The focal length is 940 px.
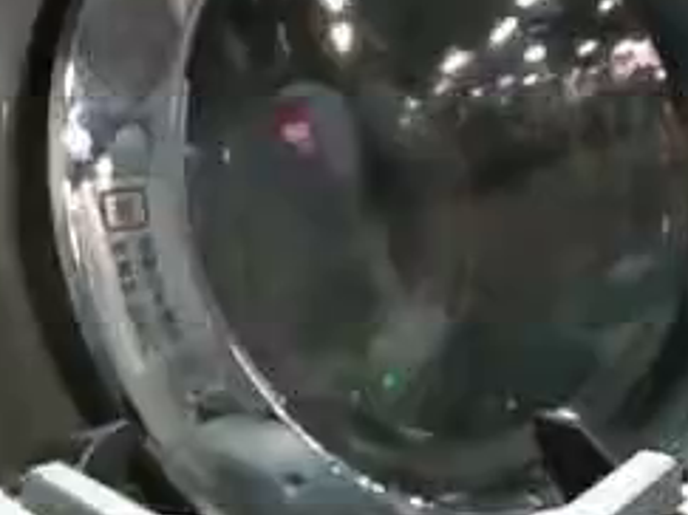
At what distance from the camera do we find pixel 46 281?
500 millimetres

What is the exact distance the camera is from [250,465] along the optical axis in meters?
0.475

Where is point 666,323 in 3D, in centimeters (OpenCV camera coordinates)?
(20.8, 4.2, 62.1)

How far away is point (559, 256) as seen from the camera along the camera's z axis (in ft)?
2.035

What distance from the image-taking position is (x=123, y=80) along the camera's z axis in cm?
47.4

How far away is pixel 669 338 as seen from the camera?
0.618 m

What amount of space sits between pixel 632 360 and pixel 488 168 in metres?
0.155

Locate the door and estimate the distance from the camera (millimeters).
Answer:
(440,117), 610 millimeters

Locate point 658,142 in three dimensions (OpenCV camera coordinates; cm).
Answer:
(20.8, -7.7, 63.2)

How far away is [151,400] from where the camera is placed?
0.465m

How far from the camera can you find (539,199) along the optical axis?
2.033ft

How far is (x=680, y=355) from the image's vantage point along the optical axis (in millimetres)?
613
